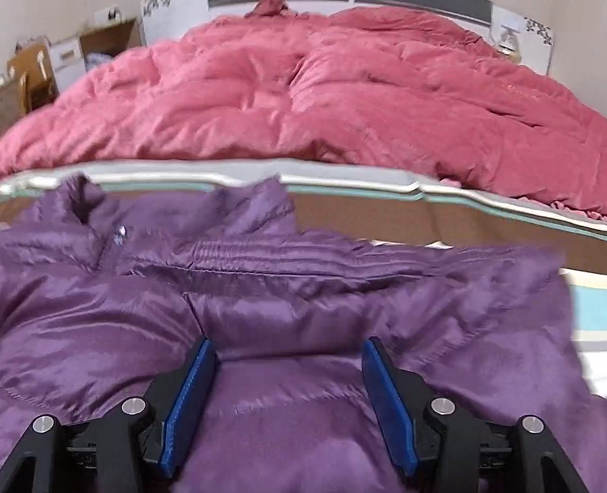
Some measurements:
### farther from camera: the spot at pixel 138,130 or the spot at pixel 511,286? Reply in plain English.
Out of the spot at pixel 138,130 and the spot at pixel 511,286, the one further from the camera is the spot at pixel 138,130.

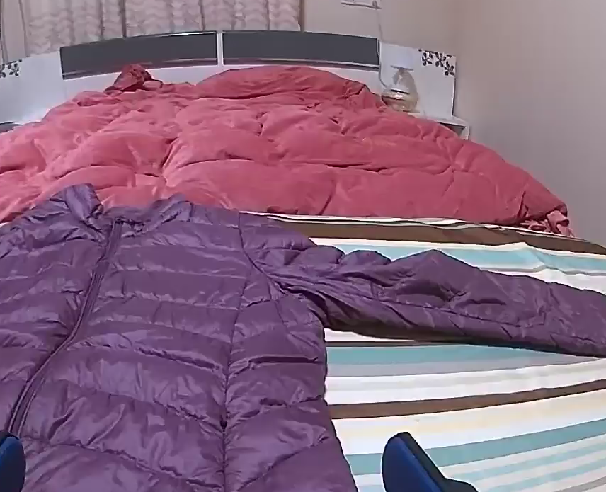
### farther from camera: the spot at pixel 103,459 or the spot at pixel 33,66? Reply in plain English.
Out of the spot at pixel 103,459 and the spot at pixel 33,66, the one further from the camera is the spot at pixel 33,66.

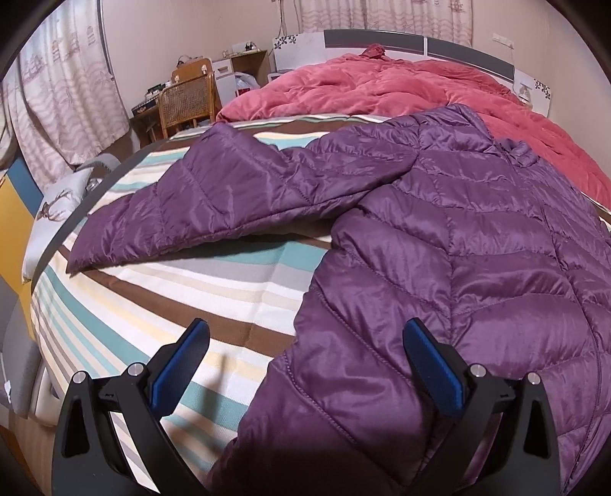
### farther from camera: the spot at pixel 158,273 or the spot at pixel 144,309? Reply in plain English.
Out of the spot at pixel 158,273 and the spot at pixel 144,309, the one further from the camera is the spot at pixel 158,273.

